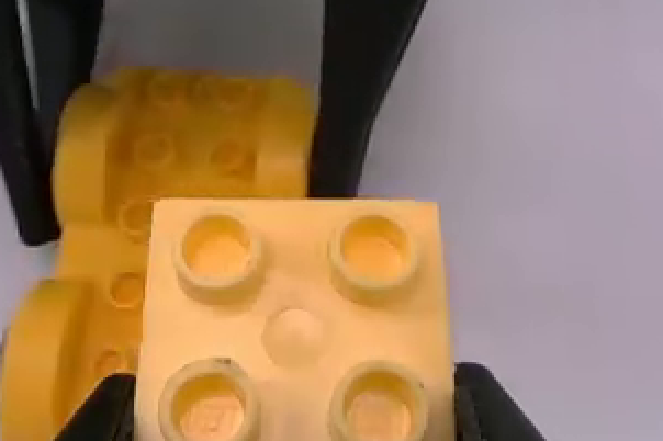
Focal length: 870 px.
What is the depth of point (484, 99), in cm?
23.2
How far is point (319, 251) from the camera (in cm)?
9.3
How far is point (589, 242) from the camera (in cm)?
21.2
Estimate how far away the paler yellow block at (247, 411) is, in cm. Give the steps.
Actual size: about 3.1 cm
Edge pixels: (135, 411), (451, 411)
Size in the image = 451 - 135 = 316 px
Depth = focal length * actual size / size in the image = 870 * 3.1 / 316 = 8.5 cm
